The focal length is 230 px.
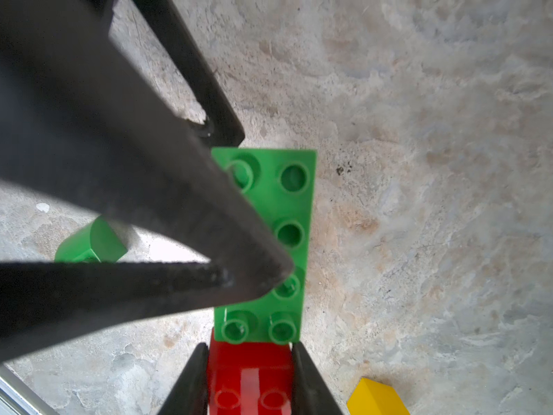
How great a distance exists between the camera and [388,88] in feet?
0.557

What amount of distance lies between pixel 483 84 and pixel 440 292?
142 millimetres

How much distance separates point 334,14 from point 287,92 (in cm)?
5.0

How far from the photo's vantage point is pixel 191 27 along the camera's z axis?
0.145m

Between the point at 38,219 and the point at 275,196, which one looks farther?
the point at 38,219

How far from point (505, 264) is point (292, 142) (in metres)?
0.193

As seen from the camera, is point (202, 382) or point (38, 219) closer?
point (202, 382)

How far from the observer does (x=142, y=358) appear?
18.2 cm

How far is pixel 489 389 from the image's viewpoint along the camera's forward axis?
235 millimetres

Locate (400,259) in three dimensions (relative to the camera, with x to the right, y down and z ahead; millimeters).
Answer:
(96, 39, 196)

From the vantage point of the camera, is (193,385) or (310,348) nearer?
(193,385)

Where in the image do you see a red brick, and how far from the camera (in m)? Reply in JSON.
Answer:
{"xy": [248, 374], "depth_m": 0.074}

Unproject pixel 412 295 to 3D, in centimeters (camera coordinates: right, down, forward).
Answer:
(11.0, 6.8, 20.4)

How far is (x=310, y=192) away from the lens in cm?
6.9

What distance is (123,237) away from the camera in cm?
16.1

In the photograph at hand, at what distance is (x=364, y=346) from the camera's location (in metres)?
0.209

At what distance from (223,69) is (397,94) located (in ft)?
0.381

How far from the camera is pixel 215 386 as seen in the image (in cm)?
7.4
